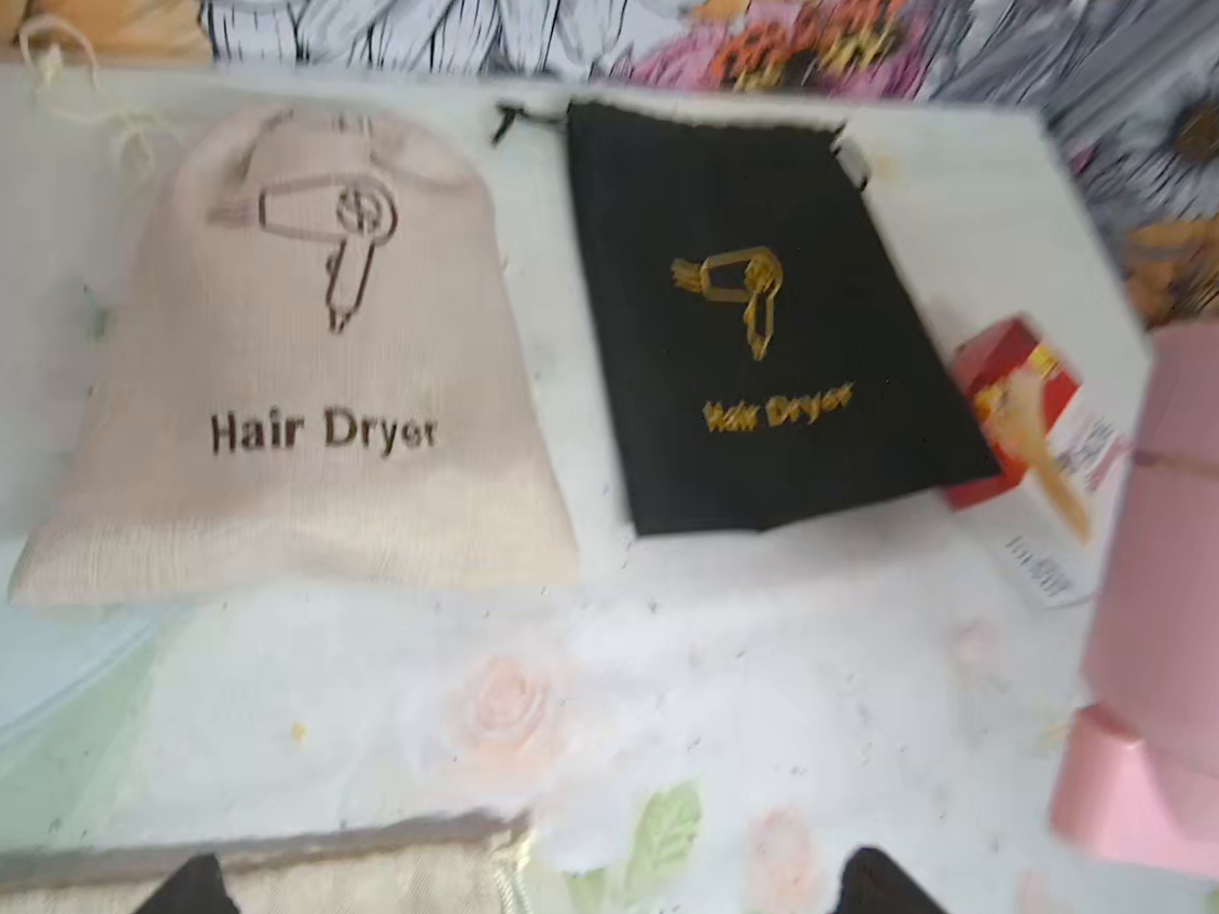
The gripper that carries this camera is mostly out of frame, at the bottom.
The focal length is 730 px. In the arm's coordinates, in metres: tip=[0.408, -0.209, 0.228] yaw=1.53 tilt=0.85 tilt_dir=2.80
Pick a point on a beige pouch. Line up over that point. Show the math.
Beige pouch: at (312, 424)
Spot straight below the gripper: (375, 803)
Error right in the image ≈ -0.037 m
Error up in the image ≈ 0.121 m
Image right, in the arm's axes = (cos(yaw), sin(yaw)) = (cos(1.53), sin(1.53)) = (0.041, 0.999)
Image up, in the arm's axes = (-sin(yaw), cos(yaw)) = (-0.999, 0.041)
Move = error right * image right + error up * image up = -0.037 * (0.041, 0.999) + 0.121 * (-0.999, 0.041) = (-0.122, -0.032) m
Goal = tip + move = (0.408, -0.209) + (-0.122, -0.032) = (0.286, -0.241) m
Distance to move = sqrt((-0.122)^2 + (-0.032)^2) = 0.126 m
Lined up before the move (within 0.02 m)? 0.126 >= 0.02, so no
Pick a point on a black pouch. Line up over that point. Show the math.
Black pouch: at (786, 402)
Spot straight below the gripper: (375, 803)
Error right in the image ≈ 0.220 m
Error up in the image ≈ 0.196 m
Image right, in the arm's axes = (cos(yaw), sin(yaw)) = (cos(1.53), sin(1.53)) = (0.041, 0.999)
Image up, in the arm's axes = (-sin(yaw), cos(yaw)) = (-0.999, 0.041)
Move = error right * image right + error up * image up = 0.220 * (0.041, 0.999) + 0.196 * (-0.999, 0.041) = (-0.187, 0.228) m
Goal = tip + move = (0.408, -0.209) + (-0.187, 0.228) = (0.221, 0.019) m
Distance to move = sqrt((-0.187)^2 + 0.228^2) = 0.295 m
Lined up before the move (within 0.02 m)? 0.295 >= 0.02, so no
